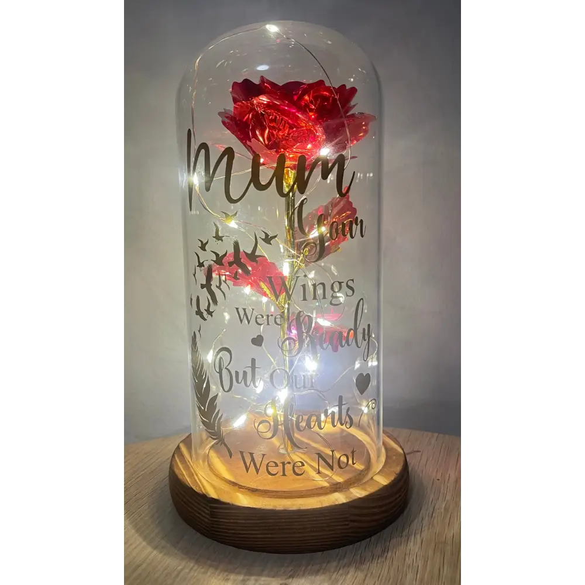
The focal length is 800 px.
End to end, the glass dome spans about 22 cm.
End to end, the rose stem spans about 13 cm.
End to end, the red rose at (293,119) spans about 7 cm.
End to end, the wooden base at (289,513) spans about 10 cm.
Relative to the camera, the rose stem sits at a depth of 36 cm.
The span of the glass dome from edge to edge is 9 cm.
